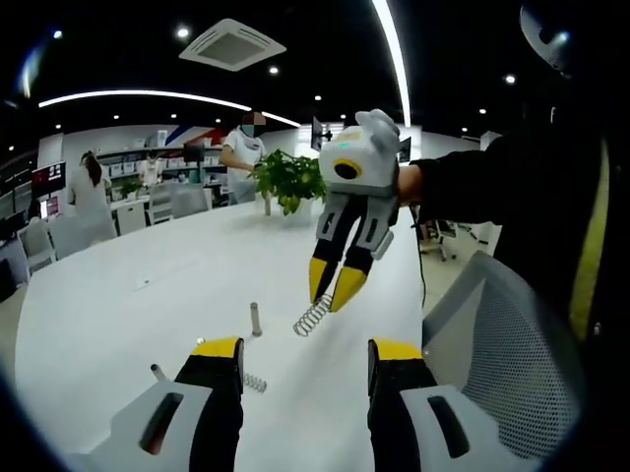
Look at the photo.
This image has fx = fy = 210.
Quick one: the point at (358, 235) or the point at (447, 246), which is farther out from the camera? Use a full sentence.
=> Given the point at (447, 246) and the point at (358, 235), the farther one from the lens is the point at (447, 246).
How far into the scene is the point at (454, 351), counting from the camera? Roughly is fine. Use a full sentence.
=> The scene depth at the point at (454, 351) is 0.22 m.
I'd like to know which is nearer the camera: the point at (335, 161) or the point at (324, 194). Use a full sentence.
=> Comparing the point at (335, 161) and the point at (324, 194), the smaller distance from the camera belongs to the point at (335, 161).
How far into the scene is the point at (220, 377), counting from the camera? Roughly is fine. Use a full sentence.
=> The distance between the lens and the point at (220, 377) is 0.07 m.
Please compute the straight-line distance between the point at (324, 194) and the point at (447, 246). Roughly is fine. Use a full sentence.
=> As the crow flies, the point at (324, 194) to the point at (447, 246) is 3.62 m.
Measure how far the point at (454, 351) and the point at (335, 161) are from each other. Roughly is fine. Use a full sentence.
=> The Euclidean distance from the point at (454, 351) to the point at (335, 161) measures 0.31 m.
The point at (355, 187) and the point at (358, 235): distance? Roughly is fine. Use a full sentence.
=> The segment joining the point at (355, 187) and the point at (358, 235) has a length of 0.05 m.
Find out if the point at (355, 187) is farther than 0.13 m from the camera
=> yep
